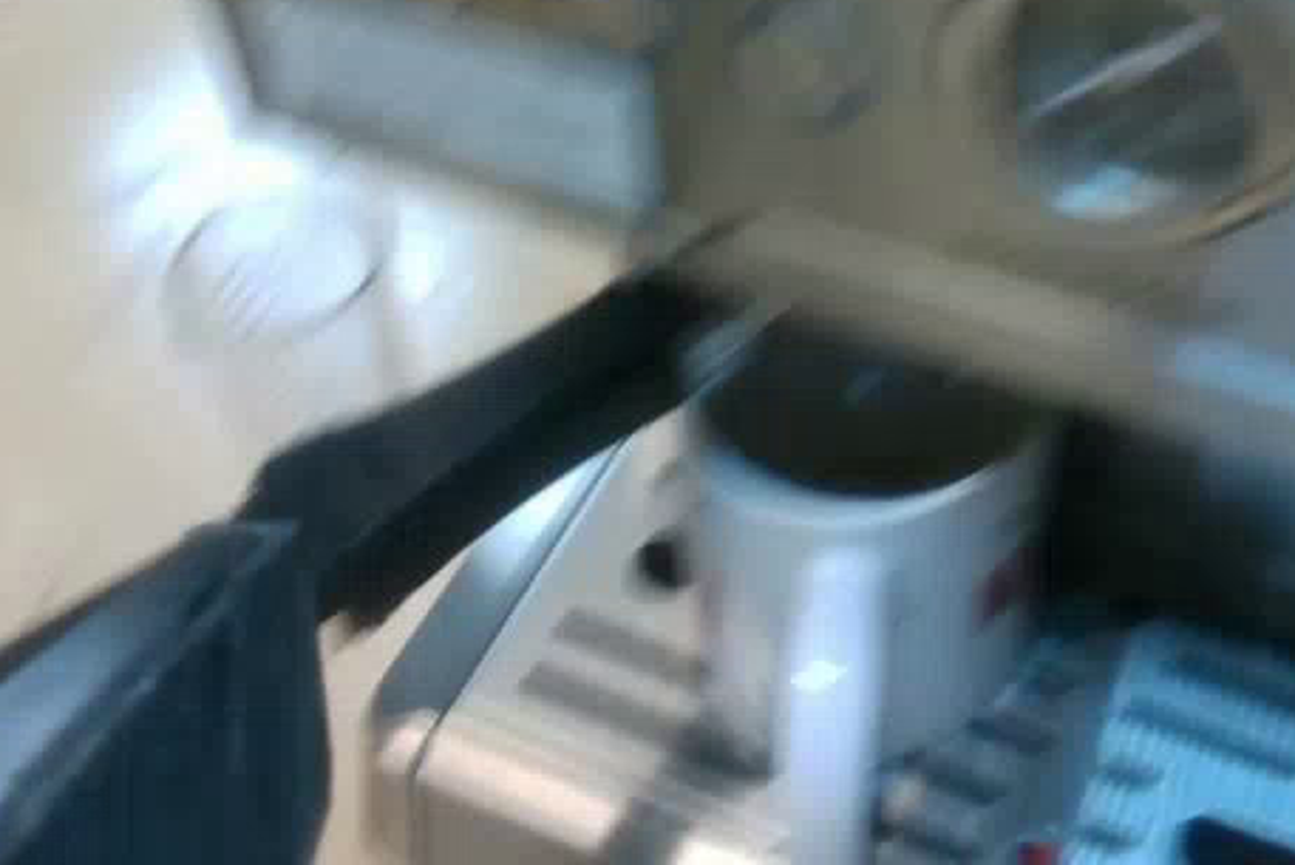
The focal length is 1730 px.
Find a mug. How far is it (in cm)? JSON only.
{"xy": [868, 483], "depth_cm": 33.8}
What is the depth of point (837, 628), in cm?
32.4
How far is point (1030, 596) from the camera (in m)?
0.395
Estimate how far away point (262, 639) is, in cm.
10.0
